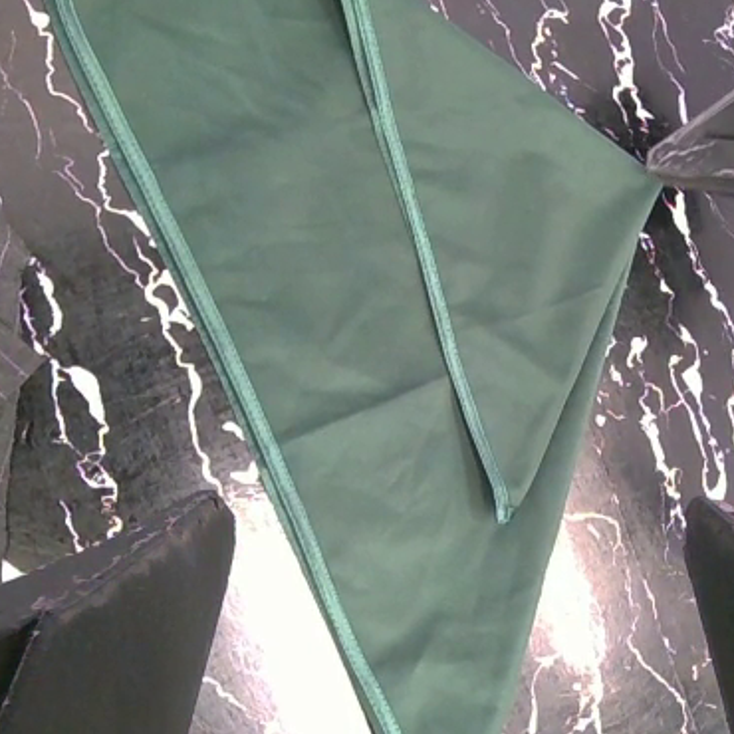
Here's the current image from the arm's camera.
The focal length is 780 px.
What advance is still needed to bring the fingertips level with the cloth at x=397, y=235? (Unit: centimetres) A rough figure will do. The cloth at x=397, y=235: 25 centimetres.
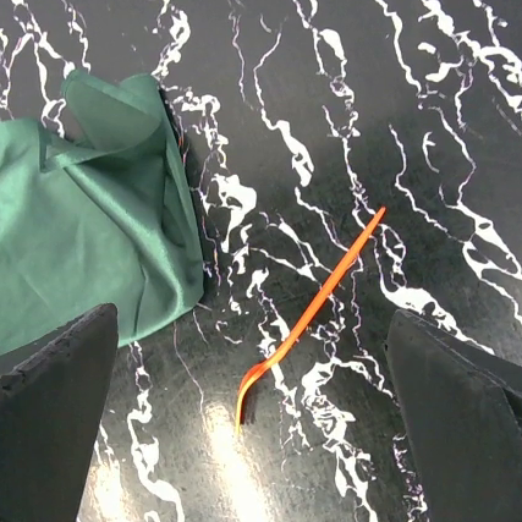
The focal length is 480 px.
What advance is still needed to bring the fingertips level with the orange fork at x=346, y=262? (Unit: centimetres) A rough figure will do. The orange fork at x=346, y=262: 12 centimetres.
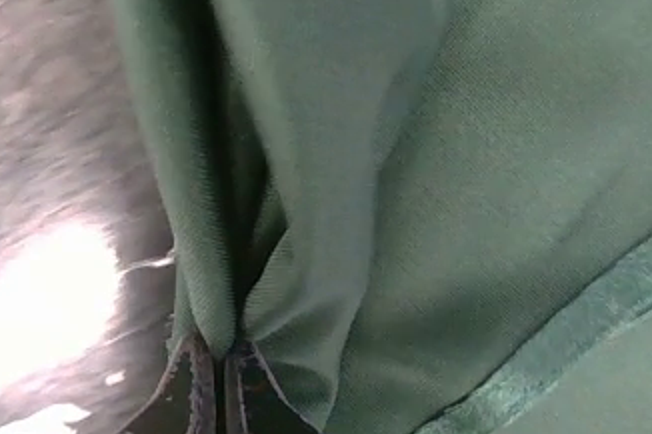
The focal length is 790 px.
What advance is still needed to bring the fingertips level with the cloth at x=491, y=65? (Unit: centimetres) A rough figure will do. The cloth at x=491, y=65: 3 centimetres.
